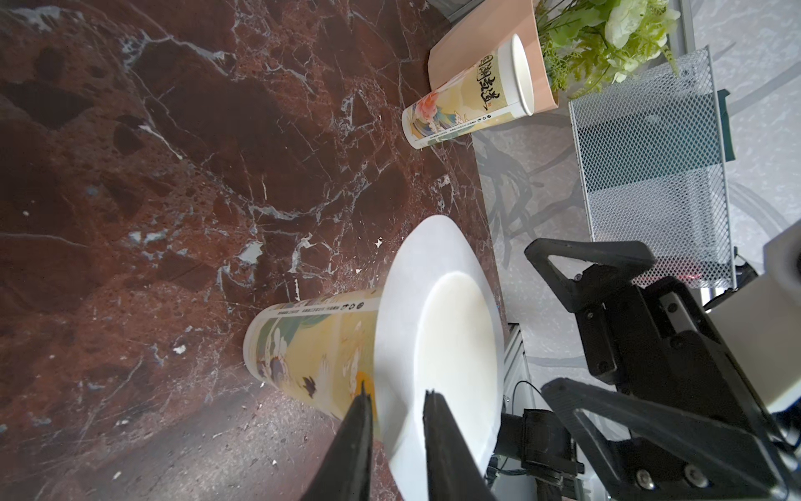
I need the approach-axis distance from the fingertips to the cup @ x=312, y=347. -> ~5 centimetres
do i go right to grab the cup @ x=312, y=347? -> no
